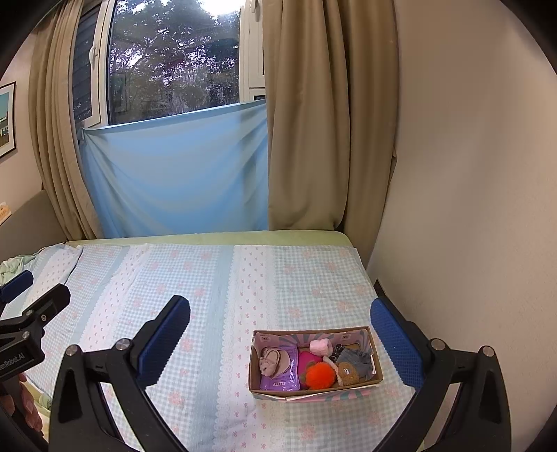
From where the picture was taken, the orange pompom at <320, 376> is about 418 mm away.
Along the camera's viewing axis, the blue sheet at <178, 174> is 1068 mm out.
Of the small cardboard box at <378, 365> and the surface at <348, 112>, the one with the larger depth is the surface at <348, 112>.
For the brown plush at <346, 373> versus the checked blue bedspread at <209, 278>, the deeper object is the checked blue bedspread.
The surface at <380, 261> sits 985 mm from the camera.
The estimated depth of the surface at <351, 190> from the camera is 937 mm.
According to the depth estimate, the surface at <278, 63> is 622 mm from the camera.
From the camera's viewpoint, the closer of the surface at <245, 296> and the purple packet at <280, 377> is the purple packet at <280, 377>.
